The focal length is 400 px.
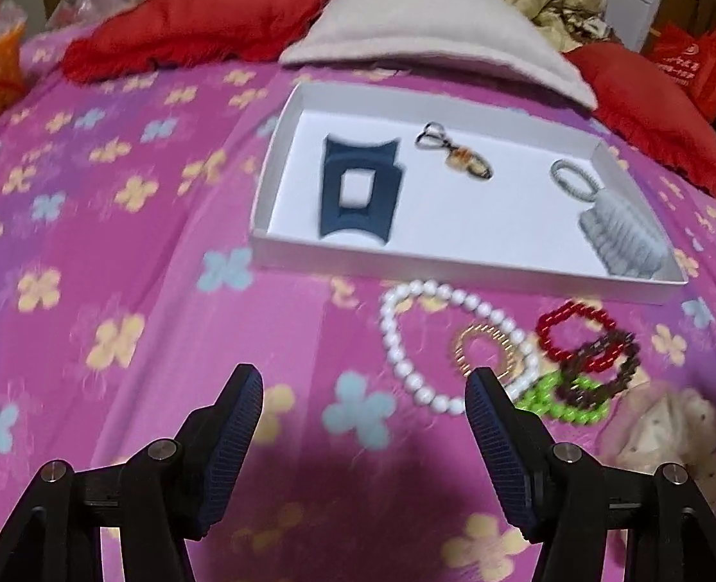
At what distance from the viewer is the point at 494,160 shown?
0.349 metres

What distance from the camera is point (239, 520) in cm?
15.8

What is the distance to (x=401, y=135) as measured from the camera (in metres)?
0.354

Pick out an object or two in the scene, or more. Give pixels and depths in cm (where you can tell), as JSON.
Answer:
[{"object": "white bracelet", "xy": [432, 348]}, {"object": "tray", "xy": [432, 264], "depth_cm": 23.2}]

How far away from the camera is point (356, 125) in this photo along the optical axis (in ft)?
1.167

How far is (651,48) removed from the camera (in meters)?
0.930

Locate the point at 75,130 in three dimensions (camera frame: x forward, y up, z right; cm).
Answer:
(32.5, 17.2, -30.9)

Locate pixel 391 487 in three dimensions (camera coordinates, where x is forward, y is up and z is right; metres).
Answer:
(0.177, -0.096, 0.016)

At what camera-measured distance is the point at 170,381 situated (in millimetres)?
194

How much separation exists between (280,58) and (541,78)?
337 mm

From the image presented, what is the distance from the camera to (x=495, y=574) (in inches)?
5.96

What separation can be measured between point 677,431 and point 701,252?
278mm

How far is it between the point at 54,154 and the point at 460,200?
39.9cm

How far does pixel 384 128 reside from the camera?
35.8cm

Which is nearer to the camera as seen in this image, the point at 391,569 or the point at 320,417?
the point at 391,569

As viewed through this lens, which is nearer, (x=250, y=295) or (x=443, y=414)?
(x=443, y=414)

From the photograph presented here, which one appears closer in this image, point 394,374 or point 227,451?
point 227,451

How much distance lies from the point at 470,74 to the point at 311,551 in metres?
0.574
